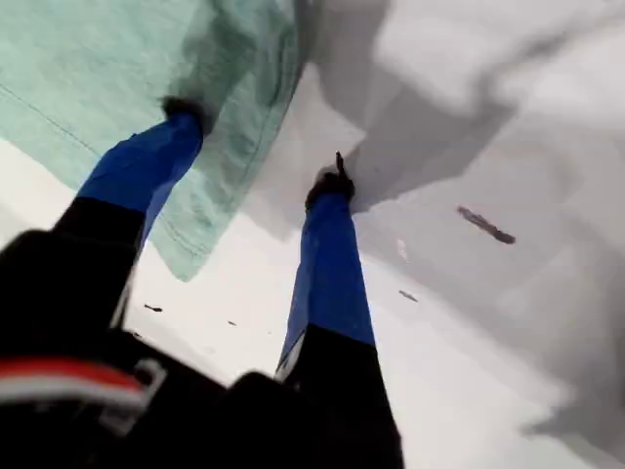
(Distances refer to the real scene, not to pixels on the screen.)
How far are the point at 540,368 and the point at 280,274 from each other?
10.1 centimetres

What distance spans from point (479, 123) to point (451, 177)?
1.8 cm

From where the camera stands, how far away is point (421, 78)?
0.403 feet

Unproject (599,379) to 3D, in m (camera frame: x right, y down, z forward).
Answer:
(0.094, 0.047, 0.156)

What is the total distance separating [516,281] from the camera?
147mm

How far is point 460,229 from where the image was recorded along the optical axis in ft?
0.475

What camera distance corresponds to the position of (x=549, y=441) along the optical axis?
185 millimetres

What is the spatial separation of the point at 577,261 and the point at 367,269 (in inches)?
2.62

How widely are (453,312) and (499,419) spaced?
5.7 cm

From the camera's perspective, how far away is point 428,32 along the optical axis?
114 millimetres

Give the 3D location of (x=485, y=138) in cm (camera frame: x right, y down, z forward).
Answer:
(4.5, -2.5, 12.4)

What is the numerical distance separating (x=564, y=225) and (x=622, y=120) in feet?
0.107

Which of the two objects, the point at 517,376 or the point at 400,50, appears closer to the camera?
the point at 400,50

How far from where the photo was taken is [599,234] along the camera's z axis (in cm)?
12.6

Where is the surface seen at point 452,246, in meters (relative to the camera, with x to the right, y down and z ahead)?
(0.045, 0.004, 0.150)

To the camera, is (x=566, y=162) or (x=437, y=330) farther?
(x=437, y=330)

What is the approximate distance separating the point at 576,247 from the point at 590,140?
3.3 cm

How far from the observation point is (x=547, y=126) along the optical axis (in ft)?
0.376

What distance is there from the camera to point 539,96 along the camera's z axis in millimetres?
111

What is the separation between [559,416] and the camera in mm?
174
